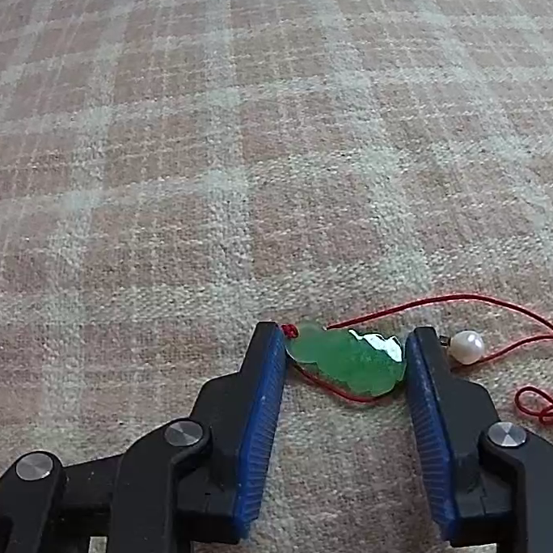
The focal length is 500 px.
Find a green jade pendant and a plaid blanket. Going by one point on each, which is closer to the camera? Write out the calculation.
Green jade pendant: at (369, 365), depth ≈ 11.7 cm
Plaid blanket: at (36, 212), depth ≈ 13.9 cm
Depths: 11.7 < 13.9
Answer: green jade pendant
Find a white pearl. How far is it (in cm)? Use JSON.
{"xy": [467, 347], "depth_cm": 12.1}
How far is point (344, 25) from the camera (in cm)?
20.5
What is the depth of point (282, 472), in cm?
10.2
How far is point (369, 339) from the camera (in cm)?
12.0
